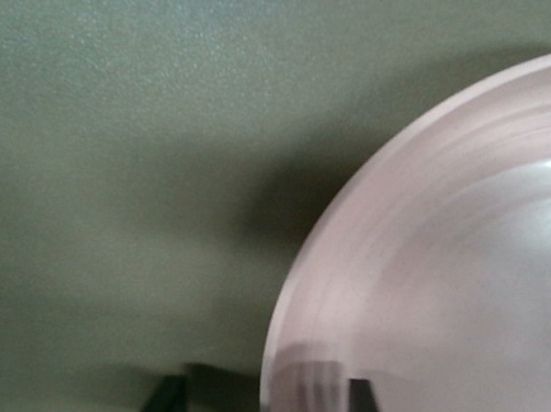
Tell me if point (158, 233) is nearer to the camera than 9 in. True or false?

True.

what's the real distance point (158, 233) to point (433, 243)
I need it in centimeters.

8.2 cm.

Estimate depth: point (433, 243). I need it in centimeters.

14.6 cm.

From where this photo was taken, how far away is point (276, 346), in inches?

5.5 in.

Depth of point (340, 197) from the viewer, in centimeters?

13.2 cm.

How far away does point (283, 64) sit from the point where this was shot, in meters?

0.139 m.

